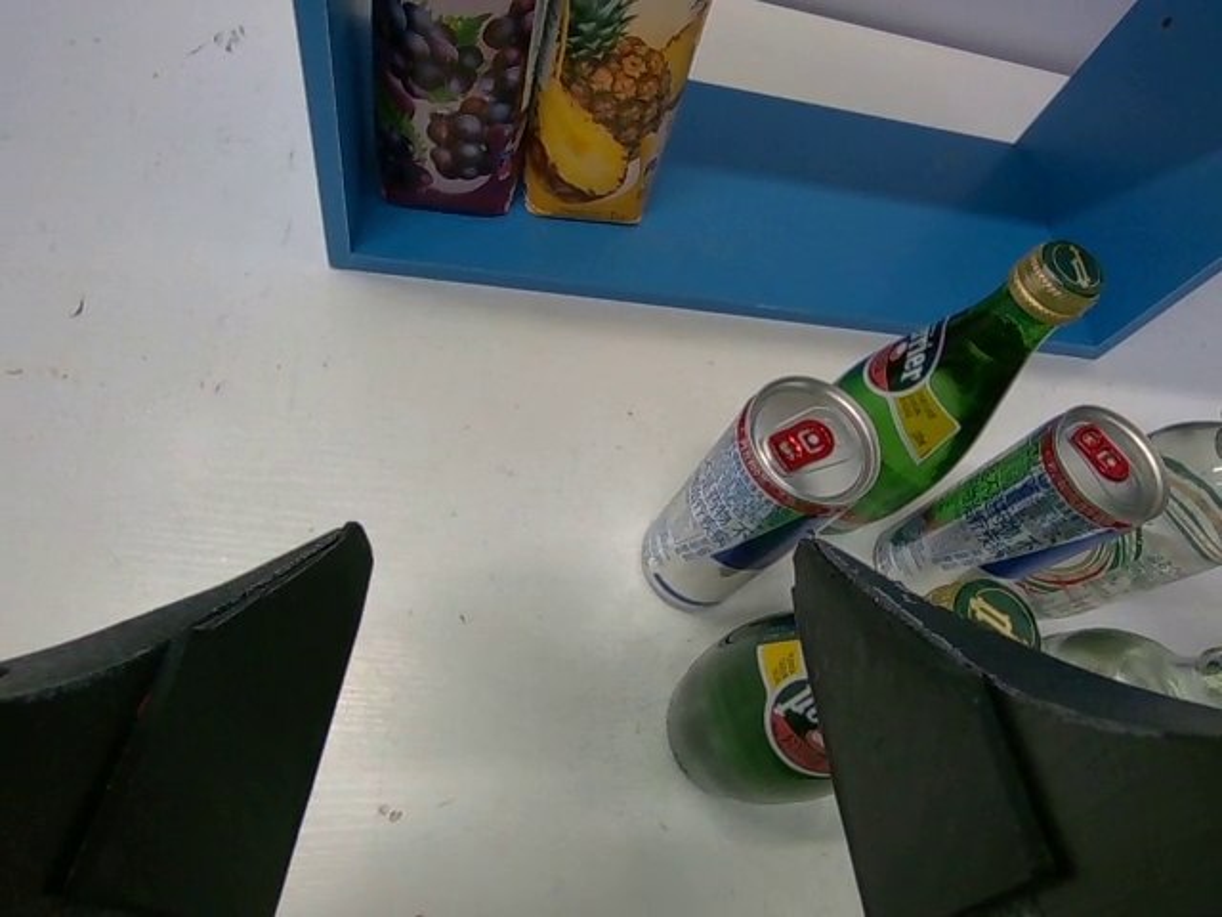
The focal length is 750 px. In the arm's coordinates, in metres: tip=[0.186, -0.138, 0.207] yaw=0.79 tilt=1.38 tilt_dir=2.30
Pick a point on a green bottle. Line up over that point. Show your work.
Green bottle: at (755, 717)
Spot straight below the gripper: (472, 715)
Offset right in the picture ≈ 0.085 m
Offset up in the picture ≈ -0.012 m
Picture right, in the arm's axes = (cos(yaw), sin(yaw)) = (cos(0.79), sin(0.79)) = (0.704, 0.710)
Picture up, in the arm's axes = (-sin(yaw), cos(yaw)) = (-0.710, 0.704)
Move = offset right × picture right + offset up × picture up = 0.085 × (0.704, 0.710) + (-0.012) × (-0.710, 0.704) = (0.068, 0.052) m
Goal = tip + move = (0.186, -0.138) + (0.068, 0.052) = (0.254, -0.086) m
Distance to move = √(0.068² + 0.052²) = 0.086 m
Lined up to begin with (within 0.02 m)? 0.086 ≥ 0.02, so no
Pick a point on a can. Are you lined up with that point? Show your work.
Can: at (755, 490)
Spot straight below the gripper: (472, 715)
Offset right in the picture ≈ 0.079 m
Offset up in the picture ≈ 0.060 m
Picture right, in the arm's axes = (cos(yaw), sin(yaw)) = (cos(0.79), sin(0.79)) = (0.704, 0.710)
Picture up, in the arm's axes = (-sin(yaw), cos(yaw)) = (-0.710, 0.704)
Move = offset right × picture right + offset up × picture up = 0.079 × (0.704, 0.710) + 0.060 × (-0.710, 0.704) = (0.013, 0.098) m
Goal = tip + move = (0.186, -0.138) + (0.013, 0.098) = (0.199, -0.040) m
Distance to move = √(0.013² + 0.098²) = 0.099 m
Lined up (within 0.02 m)? 0.099 ≥ 0.02, so no
